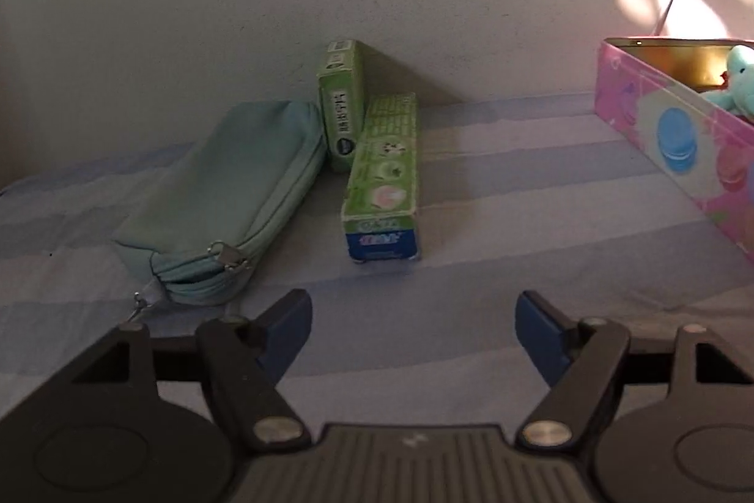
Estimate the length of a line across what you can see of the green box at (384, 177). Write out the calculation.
Actual span ~ 4.0 cm
Edges: (349, 178), (417, 177)
Span in pixels = sqrt((417 - 349)**2 + (178 - 177)**2) = 68 px
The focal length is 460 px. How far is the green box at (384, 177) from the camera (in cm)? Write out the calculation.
Depth = focal length * actual span / span in pixels = 460 * 4.0 / 68 = 27.1 cm
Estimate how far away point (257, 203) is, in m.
0.274
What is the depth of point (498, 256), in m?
0.248
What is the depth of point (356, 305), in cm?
22.5
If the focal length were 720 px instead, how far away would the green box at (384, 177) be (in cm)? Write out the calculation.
Depth = focal length * actual span / span in pixels = 720 * 4.0 / 68 = 42.4 cm
